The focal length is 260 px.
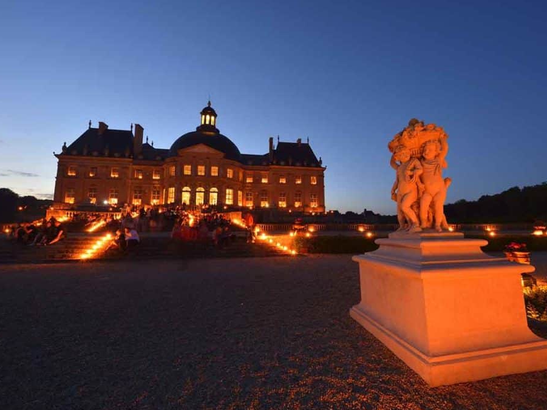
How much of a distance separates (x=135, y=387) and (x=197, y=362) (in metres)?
0.65

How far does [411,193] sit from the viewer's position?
3.82 m

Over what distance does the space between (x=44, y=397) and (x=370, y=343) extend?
11.5 feet

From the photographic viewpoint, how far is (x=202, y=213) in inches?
1155

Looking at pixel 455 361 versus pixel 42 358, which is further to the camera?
pixel 42 358

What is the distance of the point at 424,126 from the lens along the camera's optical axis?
393cm

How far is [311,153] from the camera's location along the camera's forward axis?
176 feet

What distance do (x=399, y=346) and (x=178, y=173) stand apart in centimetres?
4346

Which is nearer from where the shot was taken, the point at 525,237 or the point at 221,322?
the point at 221,322

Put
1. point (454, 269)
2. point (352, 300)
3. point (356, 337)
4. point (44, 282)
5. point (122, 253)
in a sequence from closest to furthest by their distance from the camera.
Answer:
point (454, 269) < point (356, 337) < point (352, 300) < point (44, 282) < point (122, 253)

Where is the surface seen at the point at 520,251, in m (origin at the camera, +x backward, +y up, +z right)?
(-6.99, -1.29, 6.87)

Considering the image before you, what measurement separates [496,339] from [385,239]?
1.77 m

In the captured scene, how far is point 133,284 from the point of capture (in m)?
7.16

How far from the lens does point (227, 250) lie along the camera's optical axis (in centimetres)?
1321

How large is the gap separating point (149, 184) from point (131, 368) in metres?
47.6

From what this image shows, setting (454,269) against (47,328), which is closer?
(454,269)

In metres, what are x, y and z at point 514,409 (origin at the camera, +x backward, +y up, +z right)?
(-2.11, -1.71, 2.01)

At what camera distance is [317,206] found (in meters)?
49.7

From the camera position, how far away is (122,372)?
2.91 m

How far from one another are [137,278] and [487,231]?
2614cm

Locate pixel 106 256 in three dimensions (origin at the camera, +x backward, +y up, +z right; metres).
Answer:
(-11.91, -2.27, -7.34)

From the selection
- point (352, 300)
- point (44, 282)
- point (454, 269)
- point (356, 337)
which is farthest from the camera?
point (44, 282)

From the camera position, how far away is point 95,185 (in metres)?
44.1
